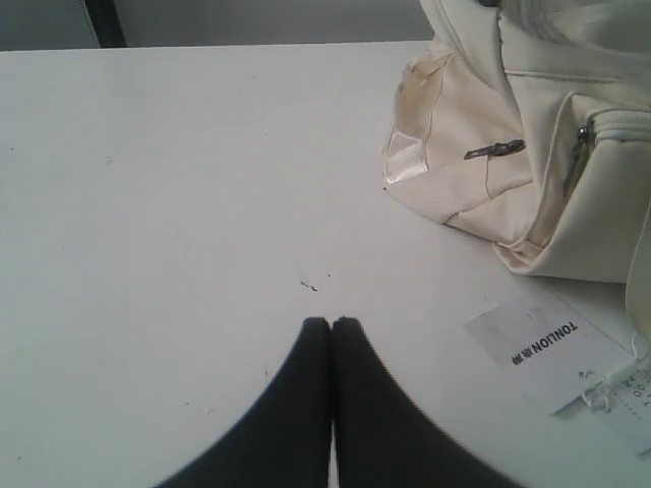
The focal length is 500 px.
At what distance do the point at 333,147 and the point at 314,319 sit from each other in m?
0.221

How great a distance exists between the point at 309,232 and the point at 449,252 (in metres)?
0.103

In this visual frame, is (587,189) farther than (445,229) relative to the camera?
No

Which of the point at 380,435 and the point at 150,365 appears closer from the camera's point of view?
the point at 380,435

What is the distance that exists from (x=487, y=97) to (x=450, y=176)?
0.229ft

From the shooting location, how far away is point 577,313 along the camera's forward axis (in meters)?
0.304

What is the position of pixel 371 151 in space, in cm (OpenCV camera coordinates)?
(4.5, -6.6, 47.5)

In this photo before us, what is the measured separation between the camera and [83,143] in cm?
50.3

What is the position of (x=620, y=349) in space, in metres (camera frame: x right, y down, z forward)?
(0.165, 0.071, 0.282)

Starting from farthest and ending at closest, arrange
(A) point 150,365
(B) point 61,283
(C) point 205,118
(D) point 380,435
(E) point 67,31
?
1. (E) point 67,31
2. (C) point 205,118
3. (B) point 61,283
4. (A) point 150,365
5. (D) point 380,435

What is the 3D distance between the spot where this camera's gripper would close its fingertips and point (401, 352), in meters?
0.176

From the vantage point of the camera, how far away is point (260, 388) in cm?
27.0

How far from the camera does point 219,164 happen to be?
464 millimetres

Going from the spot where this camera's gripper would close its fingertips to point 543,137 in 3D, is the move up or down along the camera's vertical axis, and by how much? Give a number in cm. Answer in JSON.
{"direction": "up", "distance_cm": 7.2}

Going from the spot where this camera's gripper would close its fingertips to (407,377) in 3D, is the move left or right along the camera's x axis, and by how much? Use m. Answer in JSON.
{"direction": "right", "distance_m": 0.043}

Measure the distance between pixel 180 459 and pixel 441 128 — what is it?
28.6 centimetres

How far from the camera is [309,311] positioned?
1.025ft

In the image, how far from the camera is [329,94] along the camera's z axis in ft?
1.920

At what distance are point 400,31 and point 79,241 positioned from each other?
0.870 meters

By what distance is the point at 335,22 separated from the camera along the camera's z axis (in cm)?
105.4

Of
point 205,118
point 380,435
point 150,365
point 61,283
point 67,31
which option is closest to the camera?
point 380,435

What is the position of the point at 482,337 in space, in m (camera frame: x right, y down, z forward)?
(0.092, 0.067, 0.292)

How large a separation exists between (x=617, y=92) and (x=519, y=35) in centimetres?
5.4

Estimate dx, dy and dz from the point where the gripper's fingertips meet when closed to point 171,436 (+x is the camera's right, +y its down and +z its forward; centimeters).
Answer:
(-7.7, 7.4, 13.0)

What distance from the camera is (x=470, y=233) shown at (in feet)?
1.211

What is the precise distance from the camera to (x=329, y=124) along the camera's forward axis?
524mm

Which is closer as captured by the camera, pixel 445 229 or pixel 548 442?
pixel 548 442
